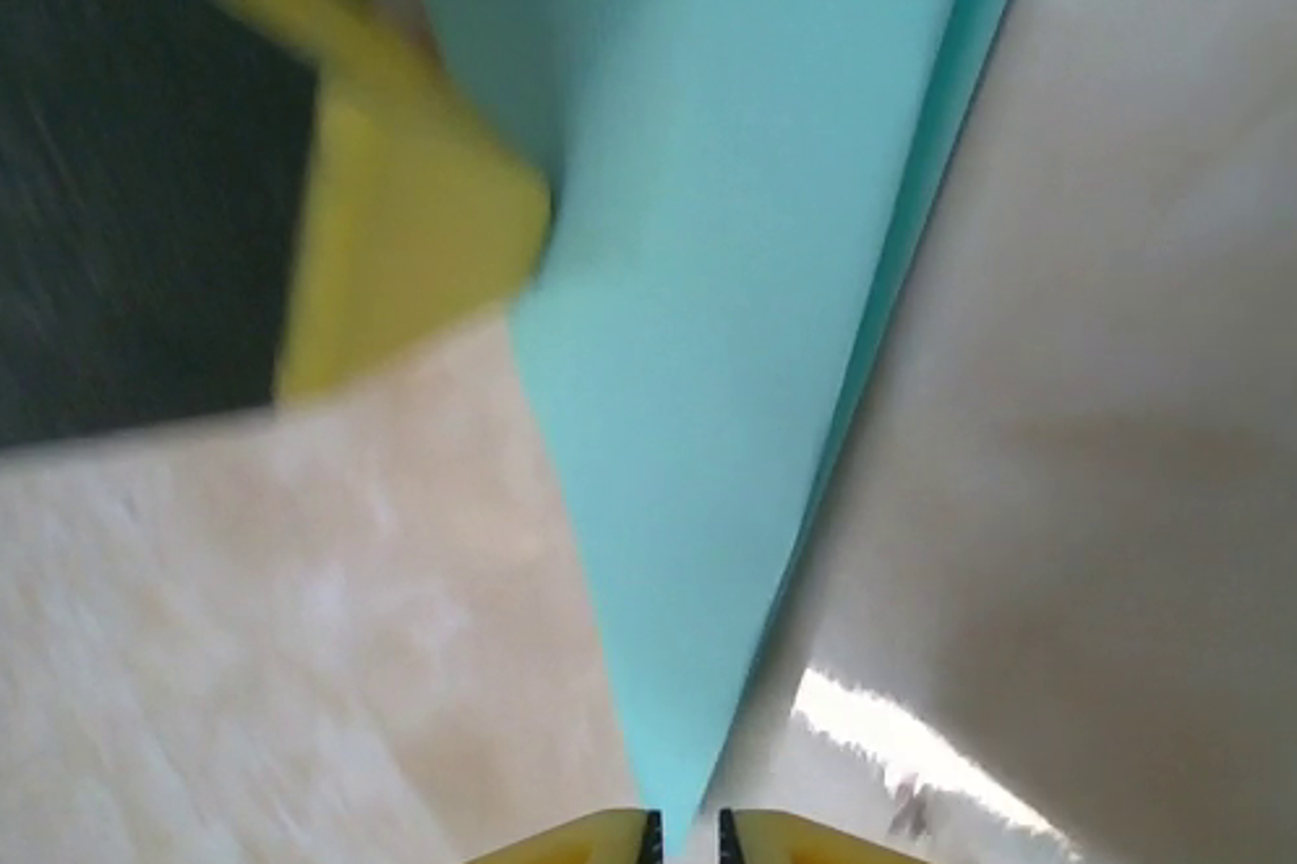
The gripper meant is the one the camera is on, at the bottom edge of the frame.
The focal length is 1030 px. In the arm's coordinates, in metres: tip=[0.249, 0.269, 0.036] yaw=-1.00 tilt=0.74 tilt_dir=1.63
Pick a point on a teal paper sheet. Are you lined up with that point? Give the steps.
Teal paper sheet: pixel (729, 30)
Where the gripper would land, going straight down: (847, 762)
Error right in the picture ~ -0.015 m
Error up in the picture ~ 0.082 m
Picture right, in the arm's axes = (cos(yaw), sin(yaw)) = (cos(-1.00), sin(-1.00)) = (0.540, -0.841)
Picture up, in the arm's axes = (-sin(yaw), cos(yaw)) = (0.841, 0.540)
Move = error right * picture right + error up * picture up = -0.015 * (0.540, -0.841) + 0.082 * (0.841, 0.540) = (0.061, 0.057) m
Target = tip + move = (0.249, 0.269) + (0.061, 0.057) = (0.310, 0.326) m
Distance to move = sqrt(0.061**2 + 0.057**2) = 0.083 m
Lined up (within 0.02 m)? 0.083 >= 0.02, so no
